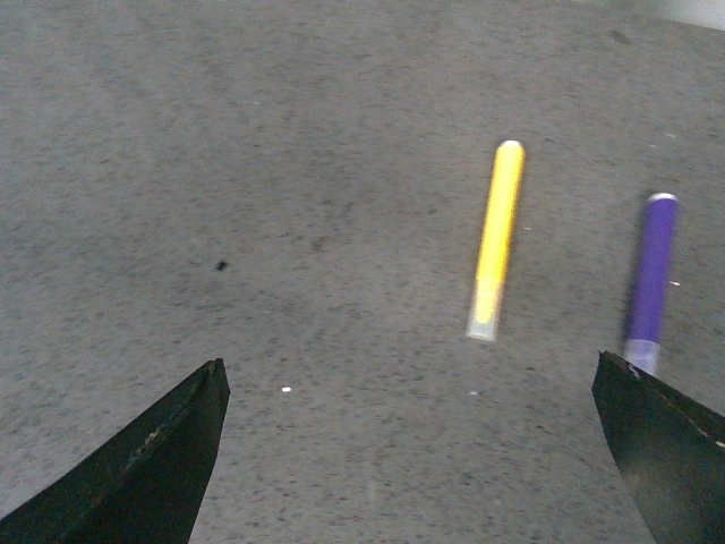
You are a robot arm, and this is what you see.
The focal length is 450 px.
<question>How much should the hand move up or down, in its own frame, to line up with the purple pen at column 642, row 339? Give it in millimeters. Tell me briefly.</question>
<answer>Go 83 mm down.</answer>
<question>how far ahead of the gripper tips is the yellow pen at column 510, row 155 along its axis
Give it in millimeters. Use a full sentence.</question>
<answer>The forward offset of the yellow pen at column 510, row 155 from the gripper's fingertips along the gripper's axis is 190 mm.</answer>
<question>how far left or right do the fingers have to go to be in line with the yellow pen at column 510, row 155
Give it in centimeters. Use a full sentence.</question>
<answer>Relative to the jaws, the side-to-side position of the yellow pen at column 510, row 155 is 7.9 cm right.</answer>
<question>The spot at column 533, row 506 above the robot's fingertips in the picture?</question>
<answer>No.</answer>
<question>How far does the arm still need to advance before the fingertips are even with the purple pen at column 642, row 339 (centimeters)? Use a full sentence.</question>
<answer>Along where the gripper points, the separation between its tips and the purple pen at column 642, row 339 is 11.9 cm.</answer>
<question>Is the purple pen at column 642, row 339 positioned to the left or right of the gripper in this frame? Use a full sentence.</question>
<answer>In the photo, the purple pen at column 642, row 339 is found to the right of the gripper.</answer>
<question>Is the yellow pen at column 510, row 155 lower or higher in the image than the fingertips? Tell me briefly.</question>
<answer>The yellow pen at column 510, row 155 is higher in the image.</answer>
